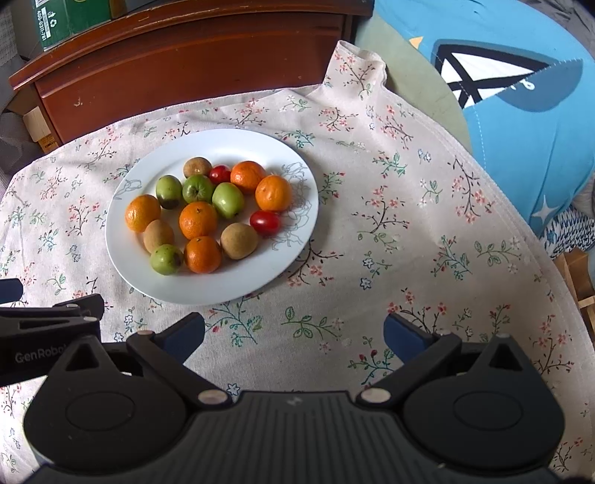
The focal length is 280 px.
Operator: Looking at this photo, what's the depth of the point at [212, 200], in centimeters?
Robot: 22.8 centimeters
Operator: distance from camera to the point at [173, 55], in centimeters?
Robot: 25.4 centimeters
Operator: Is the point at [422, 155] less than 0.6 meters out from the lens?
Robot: yes
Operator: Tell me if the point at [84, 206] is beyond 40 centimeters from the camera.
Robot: no
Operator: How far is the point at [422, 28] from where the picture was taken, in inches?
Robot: 6.9 inches
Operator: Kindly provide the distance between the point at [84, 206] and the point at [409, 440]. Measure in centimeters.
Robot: 34.6 centimeters
